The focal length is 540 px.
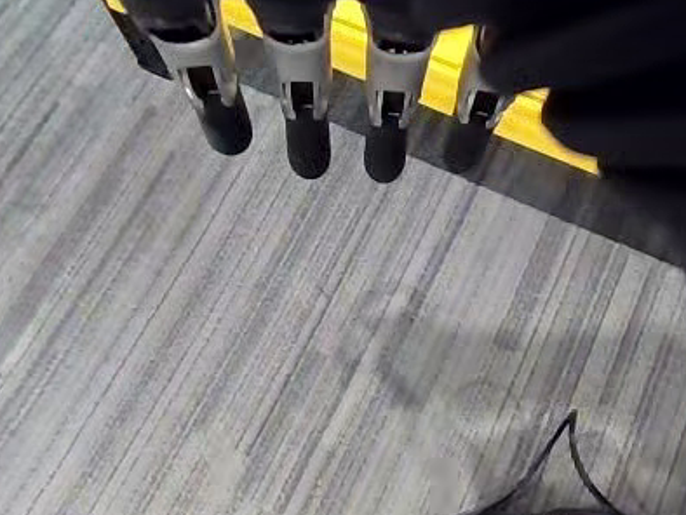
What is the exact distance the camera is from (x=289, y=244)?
2.356 ft

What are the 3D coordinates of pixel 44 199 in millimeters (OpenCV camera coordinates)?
(-415, -78, 787)

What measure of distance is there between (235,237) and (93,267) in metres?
0.190

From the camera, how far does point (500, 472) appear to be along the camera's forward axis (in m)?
0.575

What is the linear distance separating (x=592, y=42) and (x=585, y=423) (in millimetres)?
616

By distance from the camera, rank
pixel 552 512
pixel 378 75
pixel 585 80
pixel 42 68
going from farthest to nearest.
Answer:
pixel 42 68, pixel 552 512, pixel 378 75, pixel 585 80

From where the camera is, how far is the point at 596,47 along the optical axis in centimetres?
6.6

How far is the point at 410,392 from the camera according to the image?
0.620 meters

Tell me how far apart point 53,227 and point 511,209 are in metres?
0.613

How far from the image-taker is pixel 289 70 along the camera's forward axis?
135 millimetres

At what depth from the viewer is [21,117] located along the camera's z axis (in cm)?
85.3

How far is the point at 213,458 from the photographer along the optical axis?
0.605 meters

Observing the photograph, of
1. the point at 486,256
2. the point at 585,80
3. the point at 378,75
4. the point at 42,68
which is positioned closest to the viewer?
the point at 585,80

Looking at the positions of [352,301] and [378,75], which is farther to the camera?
[352,301]

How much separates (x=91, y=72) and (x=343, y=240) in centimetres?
48.7

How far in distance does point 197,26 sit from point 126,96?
81.8cm

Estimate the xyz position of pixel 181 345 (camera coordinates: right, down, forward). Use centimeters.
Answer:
(-19.8, 10.9, 66.8)

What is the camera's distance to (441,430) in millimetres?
598

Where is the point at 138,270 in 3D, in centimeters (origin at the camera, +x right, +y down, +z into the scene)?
(-26.6, 1.9, 71.9)

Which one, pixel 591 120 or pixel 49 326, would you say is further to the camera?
pixel 49 326

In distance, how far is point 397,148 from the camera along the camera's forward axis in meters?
0.198

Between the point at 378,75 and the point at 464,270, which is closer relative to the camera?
the point at 378,75

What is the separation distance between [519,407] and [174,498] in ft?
1.321
